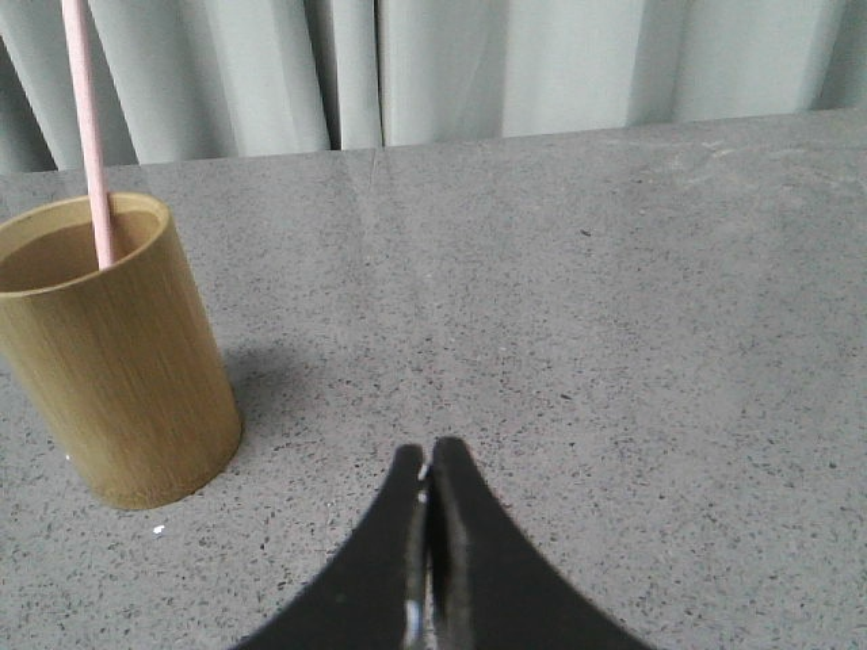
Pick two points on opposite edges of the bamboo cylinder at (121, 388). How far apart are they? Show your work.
Physical size ~ 14.6 cm
Endpoints: (58, 203), (161, 503)
Size in the image = sqrt((161 - 58)**2 + (503 - 203)**2) = 317 px
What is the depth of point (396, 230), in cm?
51.7
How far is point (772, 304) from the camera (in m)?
0.410
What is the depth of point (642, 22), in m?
0.584
